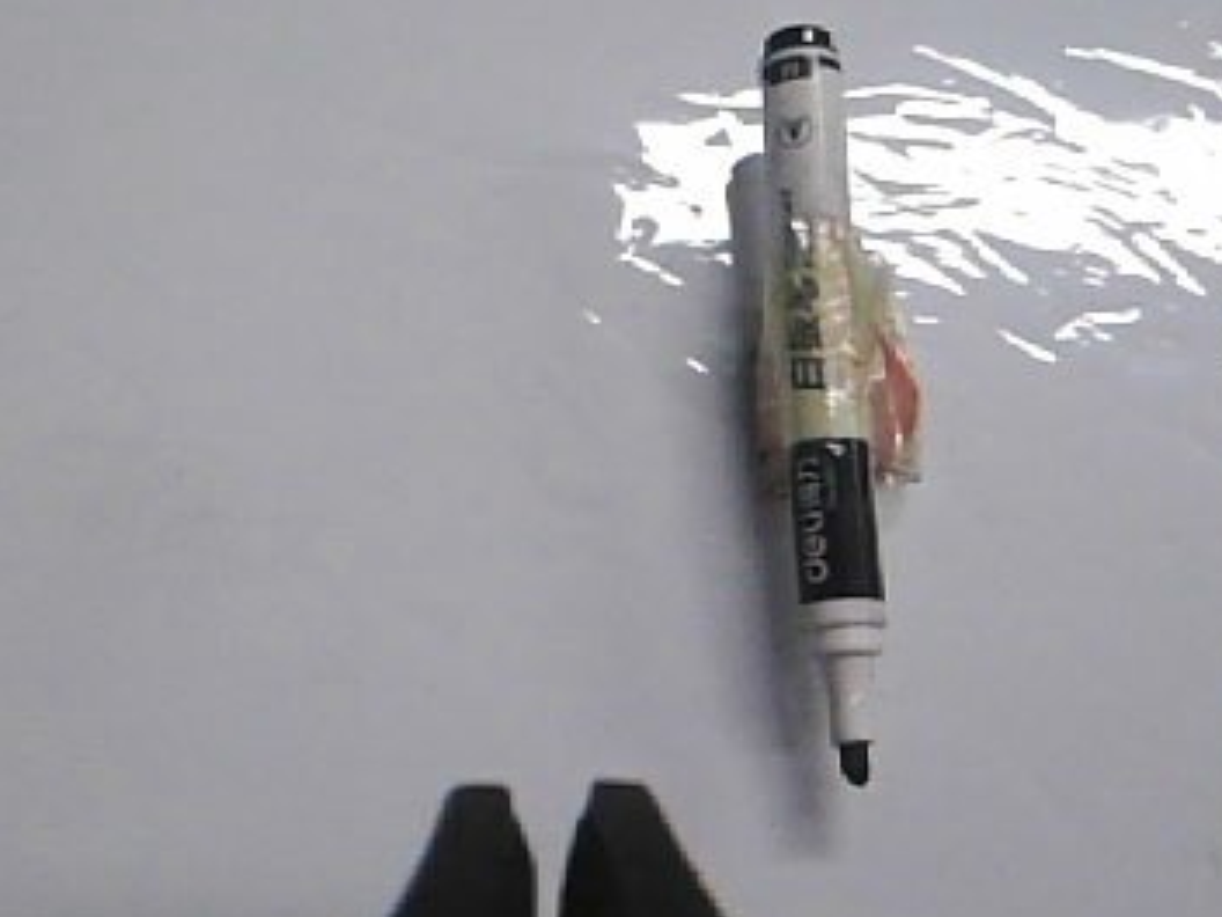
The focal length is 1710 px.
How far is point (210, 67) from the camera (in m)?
0.34
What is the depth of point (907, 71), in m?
0.34
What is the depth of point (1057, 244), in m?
0.33
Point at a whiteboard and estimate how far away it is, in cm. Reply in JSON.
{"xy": [88, 331], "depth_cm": 31.8}
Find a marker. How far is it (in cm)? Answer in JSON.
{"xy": [807, 144], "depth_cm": 30.6}
